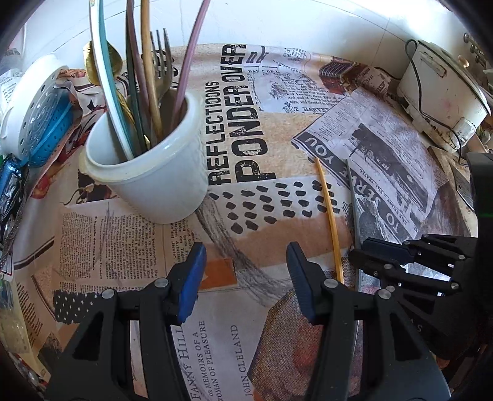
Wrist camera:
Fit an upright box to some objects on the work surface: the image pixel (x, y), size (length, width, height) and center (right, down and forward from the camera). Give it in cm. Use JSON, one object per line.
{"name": "white ceramic pot", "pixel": [166, 183], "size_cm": [9.0, 6.4, 9.3], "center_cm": [-7.3, -2.1, 13.8]}

